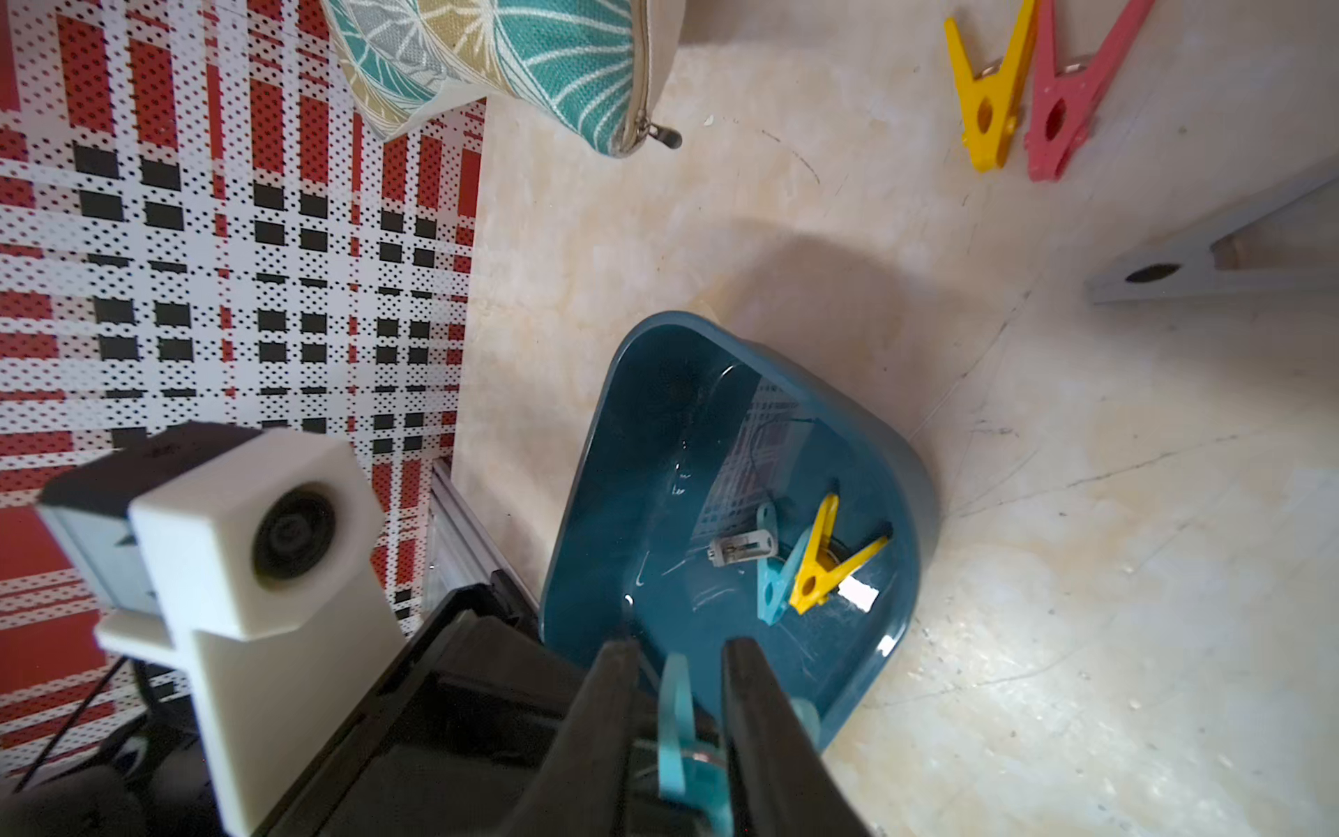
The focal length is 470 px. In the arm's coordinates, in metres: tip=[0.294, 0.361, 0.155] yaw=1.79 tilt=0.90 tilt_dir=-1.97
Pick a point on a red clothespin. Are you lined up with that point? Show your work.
Red clothespin: at (1067, 97)
Where the gripper would land if it went straight down: (929, 550)
Offset right in the picture: about 0.045 m
Offset up in the picture: about 0.147 m
Picture right, in the arm's axes = (cos(yaw), sin(yaw)) = (cos(1.79), sin(1.79)) = (-0.217, 0.976)
Picture up, in the arm's axes = (-sin(yaw), cos(yaw)) = (-0.976, -0.217)
Move = offset right * picture right + offset up * picture up = 0.045 * (-0.217, 0.976) + 0.147 * (-0.976, -0.217) = (-0.153, 0.012) m
Goal = tip + move = (0.294, 0.361) + (-0.153, 0.012) = (0.141, 0.373) m
Distance to move = sqrt((-0.153)^2 + 0.012^2) = 0.153 m
Lined up (within 0.02 m)? 0.153 >= 0.02, so no
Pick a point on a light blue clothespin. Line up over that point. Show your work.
Light blue clothespin: at (774, 573)
Where the gripper would land if it went straight down: (929, 550)
Offset right in the picture: about -0.066 m
Offset up in the picture: about -0.021 m
Picture right, in the arm's axes = (cos(yaw), sin(yaw)) = (cos(1.79), sin(1.79)) = (-0.217, 0.976)
Picture up, in the arm's axes = (-sin(yaw), cos(yaw)) = (-0.976, -0.217)
Move = offset right * picture right + offset up * picture up = -0.066 * (-0.217, 0.976) + (-0.021) * (-0.976, -0.217) = (0.035, -0.060) m
Goal = tip + move = (0.294, 0.361) + (0.035, -0.060) = (0.329, 0.301) m
Distance to move = sqrt(0.035^2 + (-0.060)^2) = 0.069 m
Lined up already (within 0.02 m)? 0.069 >= 0.02, so no
